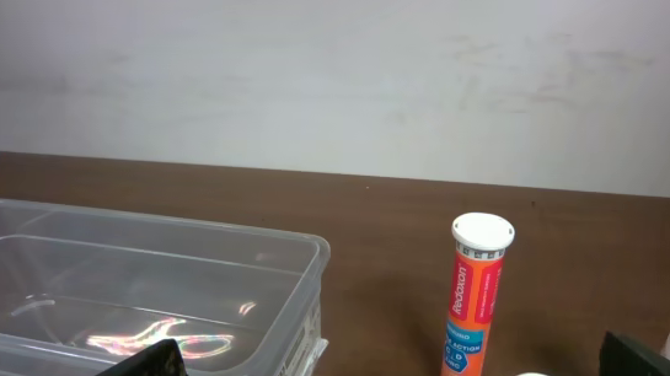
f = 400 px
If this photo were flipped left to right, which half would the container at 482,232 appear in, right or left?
left

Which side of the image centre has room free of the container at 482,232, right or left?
left

